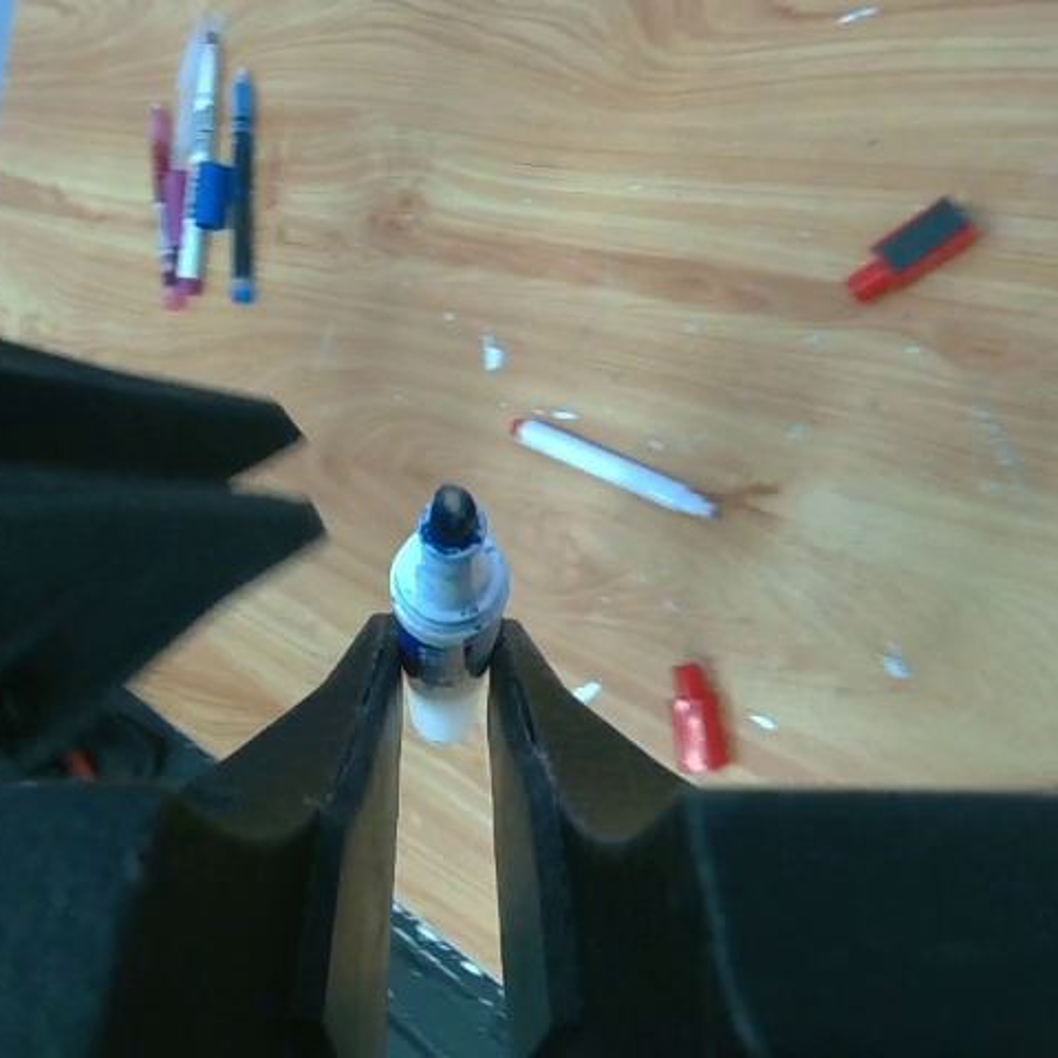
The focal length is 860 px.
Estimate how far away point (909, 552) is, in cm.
24.4
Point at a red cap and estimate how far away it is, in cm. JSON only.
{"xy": [697, 726], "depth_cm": 27.0}
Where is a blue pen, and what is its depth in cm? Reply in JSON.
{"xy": [243, 142], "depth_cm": 42.2}
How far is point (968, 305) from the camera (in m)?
0.24
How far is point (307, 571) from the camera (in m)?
0.39
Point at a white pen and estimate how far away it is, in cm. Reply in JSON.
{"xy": [536, 435], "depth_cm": 31.2}
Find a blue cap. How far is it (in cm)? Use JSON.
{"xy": [219, 177], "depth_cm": 42.9}
